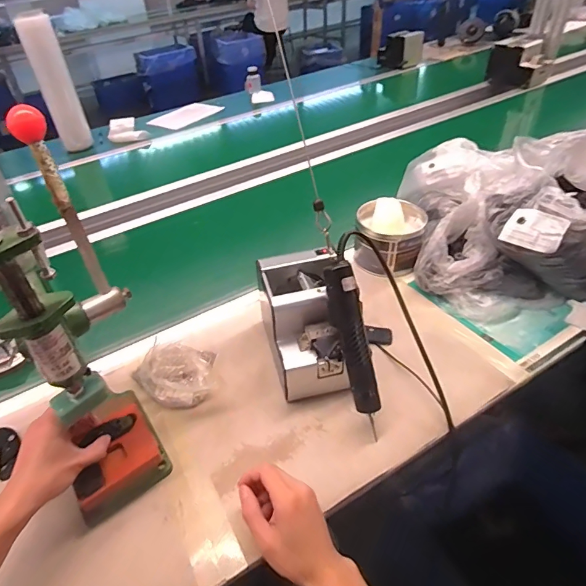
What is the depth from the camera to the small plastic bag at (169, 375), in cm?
63.8
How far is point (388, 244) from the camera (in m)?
0.74
